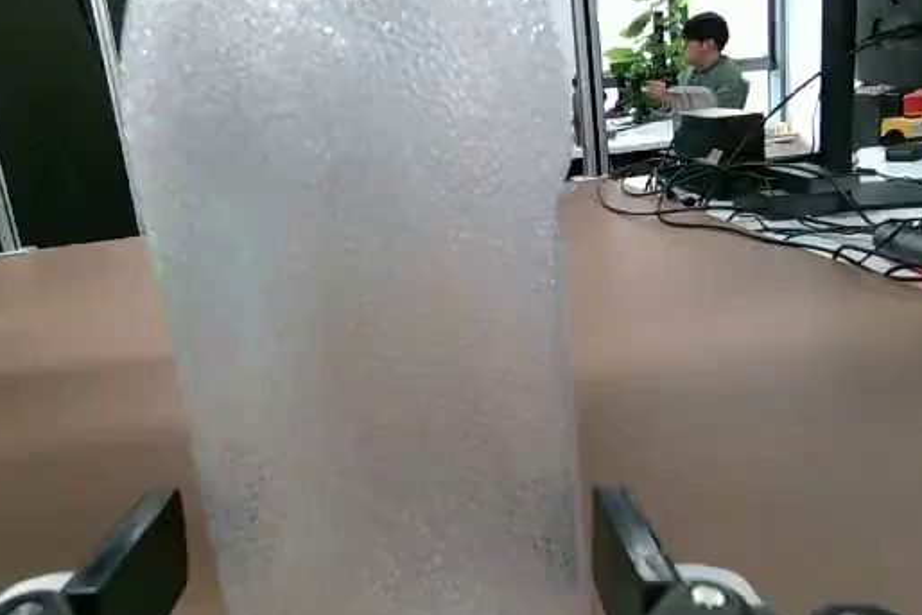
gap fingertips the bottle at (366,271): 6.7 centimetres
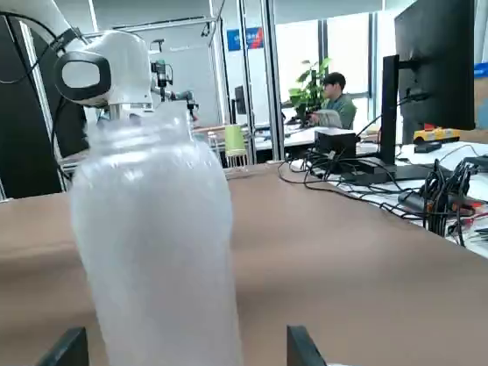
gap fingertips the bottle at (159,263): 3.4 centimetres
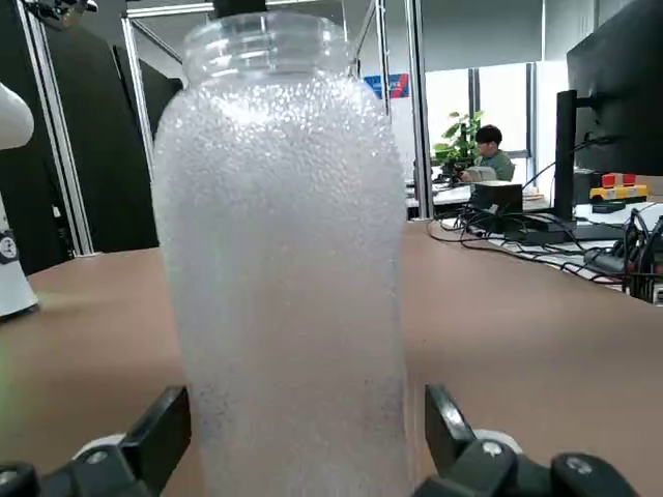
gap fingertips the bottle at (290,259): 6.7 centimetres
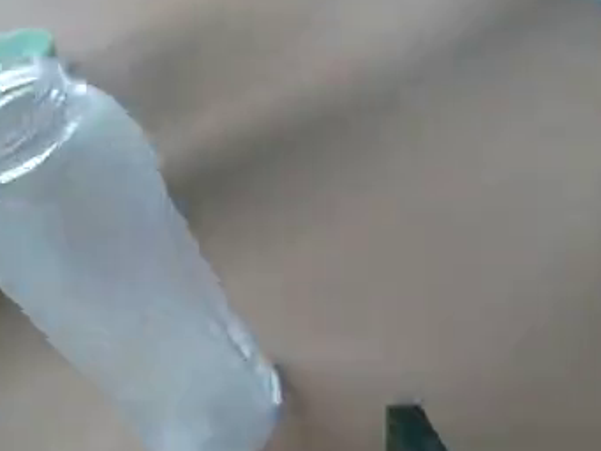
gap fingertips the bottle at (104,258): 12.5 centimetres
